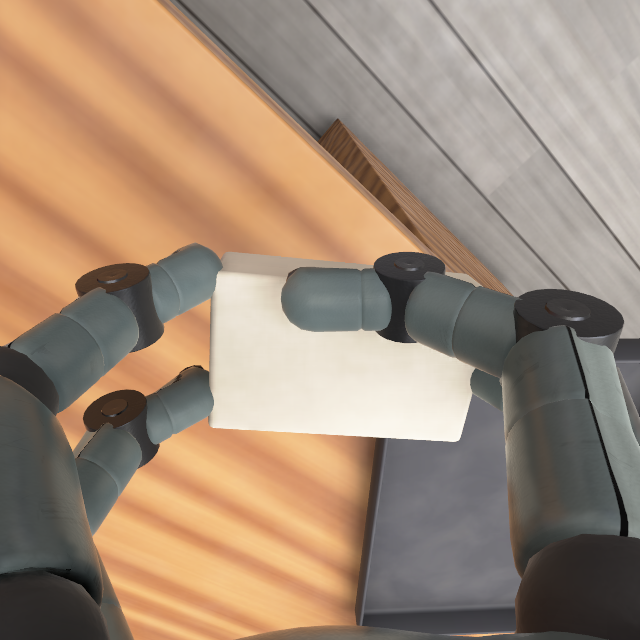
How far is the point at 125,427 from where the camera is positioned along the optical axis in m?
0.115

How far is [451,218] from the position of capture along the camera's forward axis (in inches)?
39.69

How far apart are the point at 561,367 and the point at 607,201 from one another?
3.791ft

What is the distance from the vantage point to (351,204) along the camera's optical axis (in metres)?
0.221

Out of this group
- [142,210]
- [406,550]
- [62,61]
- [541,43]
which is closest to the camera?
[62,61]

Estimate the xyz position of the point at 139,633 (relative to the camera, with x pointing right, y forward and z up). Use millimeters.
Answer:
(-168, 416, -292)

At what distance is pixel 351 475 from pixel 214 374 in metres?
0.221

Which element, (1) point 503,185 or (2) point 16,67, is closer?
(2) point 16,67

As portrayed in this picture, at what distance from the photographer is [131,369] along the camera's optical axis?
264 millimetres

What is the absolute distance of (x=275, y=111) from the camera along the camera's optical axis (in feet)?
0.658

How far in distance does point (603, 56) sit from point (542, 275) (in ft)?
1.514

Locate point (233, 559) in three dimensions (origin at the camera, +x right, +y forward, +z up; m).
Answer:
(-0.071, 0.365, -0.195)

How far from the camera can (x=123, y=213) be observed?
0.217 meters

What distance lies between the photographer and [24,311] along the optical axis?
0.792ft

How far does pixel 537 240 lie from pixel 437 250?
2.803 feet

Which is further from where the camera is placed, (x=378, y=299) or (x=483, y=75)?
(x=483, y=75)

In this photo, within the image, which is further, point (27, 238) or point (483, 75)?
point (483, 75)

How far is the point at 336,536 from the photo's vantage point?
1.169 feet

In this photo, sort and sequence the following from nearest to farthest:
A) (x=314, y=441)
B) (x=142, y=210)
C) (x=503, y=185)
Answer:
(x=142, y=210) → (x=314, y=441) → (x=503, y=185)

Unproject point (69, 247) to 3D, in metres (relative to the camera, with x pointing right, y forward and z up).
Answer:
(-0.126, 0.225, 0.036)

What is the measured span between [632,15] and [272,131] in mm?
989

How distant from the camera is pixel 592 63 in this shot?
2.834 ft

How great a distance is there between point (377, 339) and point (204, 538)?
296 mm
